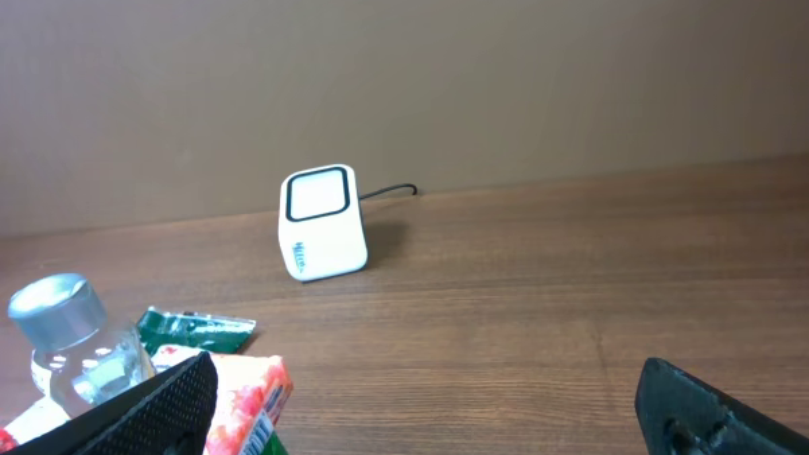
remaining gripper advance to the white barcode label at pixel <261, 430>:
6 cm
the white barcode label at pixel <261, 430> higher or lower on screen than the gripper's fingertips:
lower
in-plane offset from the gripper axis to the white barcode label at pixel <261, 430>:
left 7 cm and down 9 cm
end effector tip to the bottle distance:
20 cm
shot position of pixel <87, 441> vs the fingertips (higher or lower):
lower
